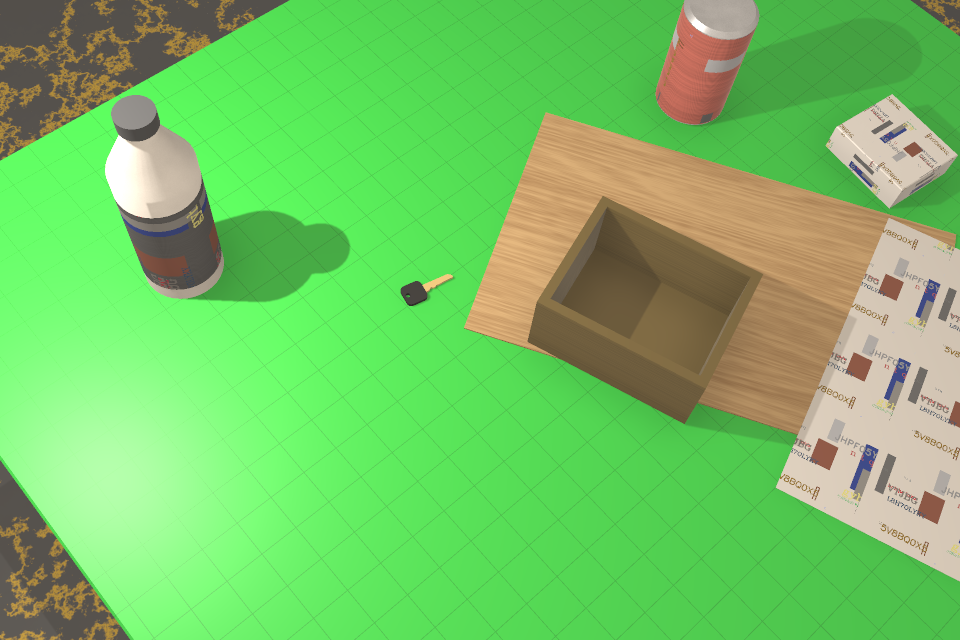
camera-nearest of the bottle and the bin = the bottle
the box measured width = 9 centimeters
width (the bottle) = 6 centimeters
